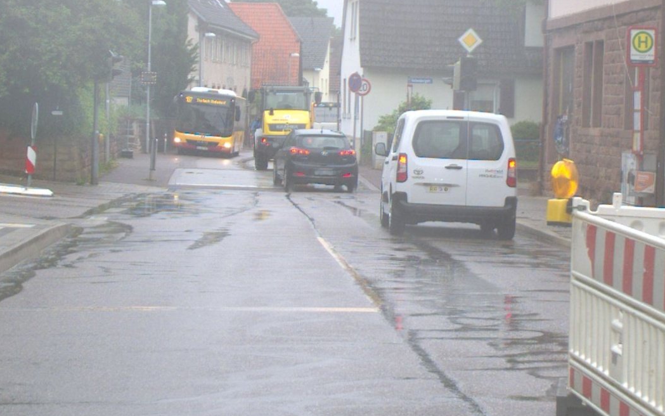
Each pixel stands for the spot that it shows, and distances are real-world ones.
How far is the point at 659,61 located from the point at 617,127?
19.7ft

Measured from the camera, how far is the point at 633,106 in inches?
1536

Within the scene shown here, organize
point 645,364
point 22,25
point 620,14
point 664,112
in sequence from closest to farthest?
1. point 645,364
2. point 664,112
3. point 620,14
4. point 22,25

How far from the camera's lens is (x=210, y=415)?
11330 mm

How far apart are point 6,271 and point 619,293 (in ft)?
39.7

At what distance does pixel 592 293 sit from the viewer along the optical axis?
1095 centimetres

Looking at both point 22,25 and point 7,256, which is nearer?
point 7,256

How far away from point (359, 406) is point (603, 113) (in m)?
30.9

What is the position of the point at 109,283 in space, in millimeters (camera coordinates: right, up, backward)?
(-2112, -715, -20546)

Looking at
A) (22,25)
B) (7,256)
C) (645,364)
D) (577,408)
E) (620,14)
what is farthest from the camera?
(22,25)

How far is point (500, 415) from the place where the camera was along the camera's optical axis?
11131 mm

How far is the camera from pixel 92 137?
47.5 metres

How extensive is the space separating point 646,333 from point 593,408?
122cm

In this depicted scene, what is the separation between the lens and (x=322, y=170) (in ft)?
166

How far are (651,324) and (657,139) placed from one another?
24857 mm

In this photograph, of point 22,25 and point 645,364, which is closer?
point 645,364

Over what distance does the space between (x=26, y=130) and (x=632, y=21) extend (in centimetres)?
1462

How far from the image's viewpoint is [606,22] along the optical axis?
4155 centimetres

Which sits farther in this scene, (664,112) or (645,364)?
(664,112)

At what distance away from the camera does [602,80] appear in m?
42.3

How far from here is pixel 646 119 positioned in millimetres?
37934

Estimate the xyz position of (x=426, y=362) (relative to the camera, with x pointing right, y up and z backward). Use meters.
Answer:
(0.61, -1.00, -14.19)

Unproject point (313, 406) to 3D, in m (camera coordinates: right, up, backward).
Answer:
(-0.10, -1.08, -11.90)
